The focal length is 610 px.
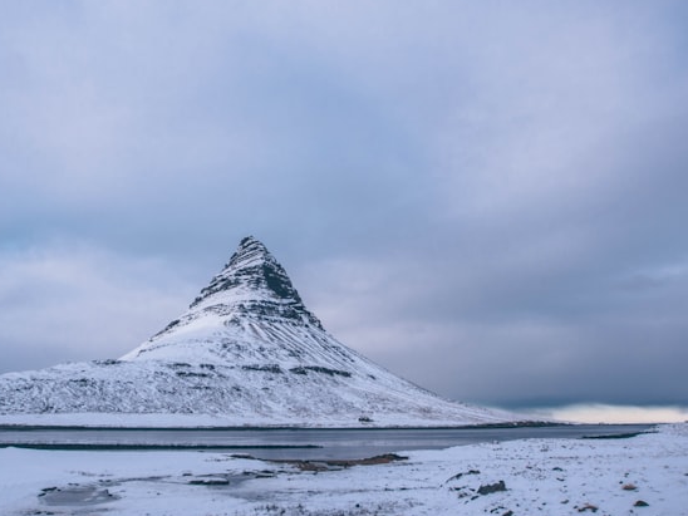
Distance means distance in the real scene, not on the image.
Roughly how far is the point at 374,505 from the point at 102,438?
53156 mm

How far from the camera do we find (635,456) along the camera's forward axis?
124 feet

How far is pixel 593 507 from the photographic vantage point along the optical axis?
19786 millimetres

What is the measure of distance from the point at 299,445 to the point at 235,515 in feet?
158

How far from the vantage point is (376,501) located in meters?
27.0

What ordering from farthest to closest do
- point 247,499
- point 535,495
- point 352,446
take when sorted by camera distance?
point 352,446, point 247,499, point 535,495

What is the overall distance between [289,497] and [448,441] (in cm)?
5410

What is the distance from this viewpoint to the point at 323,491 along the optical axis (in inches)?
1224

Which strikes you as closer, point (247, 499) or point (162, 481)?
point (247, 499)

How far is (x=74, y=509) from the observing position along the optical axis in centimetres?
2415

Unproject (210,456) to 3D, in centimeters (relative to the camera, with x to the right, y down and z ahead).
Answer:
(-1162, 1725, 5097)

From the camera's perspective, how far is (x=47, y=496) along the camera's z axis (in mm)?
27121

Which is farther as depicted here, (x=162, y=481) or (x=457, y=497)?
(x=162, y=481)

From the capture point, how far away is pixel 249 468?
42.3 m

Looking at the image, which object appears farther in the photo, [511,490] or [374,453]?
[374,453]

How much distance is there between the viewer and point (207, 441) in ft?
235

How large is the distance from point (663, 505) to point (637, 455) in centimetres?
2112

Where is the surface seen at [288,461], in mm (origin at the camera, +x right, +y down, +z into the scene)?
(-4758, 16794, 49387)

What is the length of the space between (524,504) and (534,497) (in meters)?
1.04

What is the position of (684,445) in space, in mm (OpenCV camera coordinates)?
(21954, 12464, 43808)

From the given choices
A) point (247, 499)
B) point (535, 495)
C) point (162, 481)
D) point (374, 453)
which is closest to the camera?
point (535, 495)

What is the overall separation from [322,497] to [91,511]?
10.5m

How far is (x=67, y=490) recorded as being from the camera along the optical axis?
29.5m
